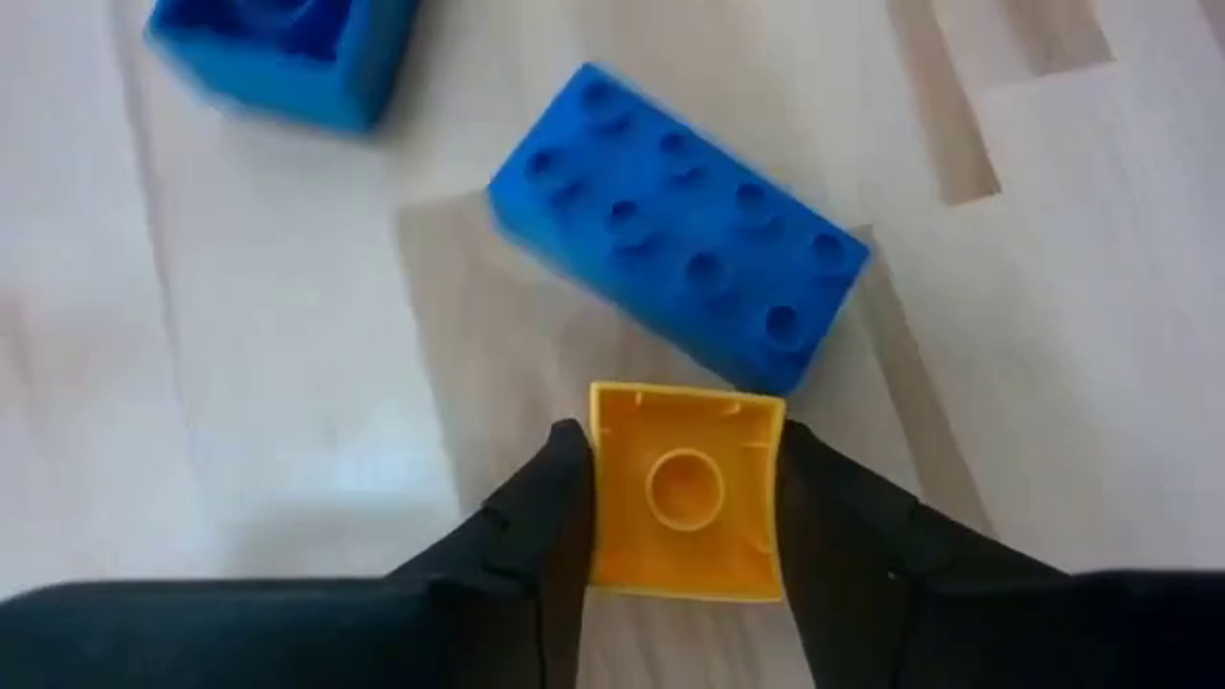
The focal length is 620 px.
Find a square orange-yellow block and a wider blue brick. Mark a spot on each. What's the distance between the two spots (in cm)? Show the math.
Square orange-yellow block: at (686, 441), depth ≈ 10.1 cm
Wider blue brick: at (623, 198), depth ≈ 10.4 cm
Difference in the image plane ≈ 4.2 cm
Depth difference = 10.4 − 10.1 = 0.3 cm
Distance = √(difference in the image plane² + depth difference²) = √(4.2² + 0.3²) = 4.2 cm
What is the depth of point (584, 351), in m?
0.120
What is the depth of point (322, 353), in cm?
11.4
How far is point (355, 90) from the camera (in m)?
0.108
